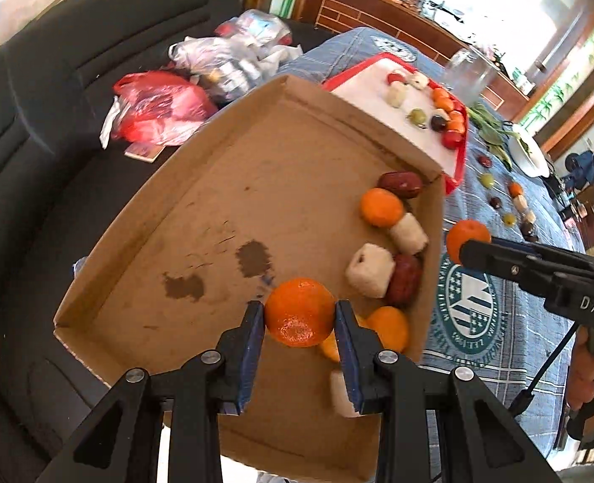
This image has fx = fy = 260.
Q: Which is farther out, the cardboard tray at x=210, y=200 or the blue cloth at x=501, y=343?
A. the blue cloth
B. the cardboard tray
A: A.
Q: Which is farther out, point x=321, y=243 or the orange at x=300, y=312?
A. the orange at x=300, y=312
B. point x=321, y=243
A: B.
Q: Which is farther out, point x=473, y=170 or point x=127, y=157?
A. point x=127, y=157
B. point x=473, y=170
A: A.
